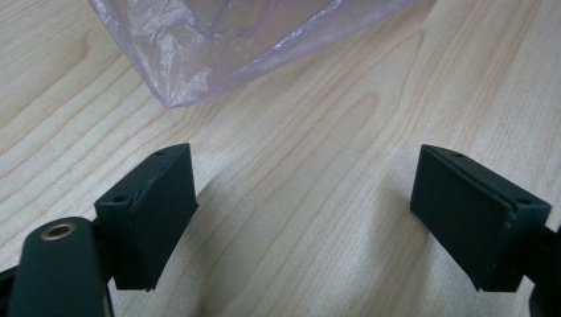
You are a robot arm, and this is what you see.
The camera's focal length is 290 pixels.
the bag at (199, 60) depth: 12 cm
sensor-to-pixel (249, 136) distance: 11 cm
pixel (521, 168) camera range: 11 cm
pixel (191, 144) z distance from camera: 11 cm
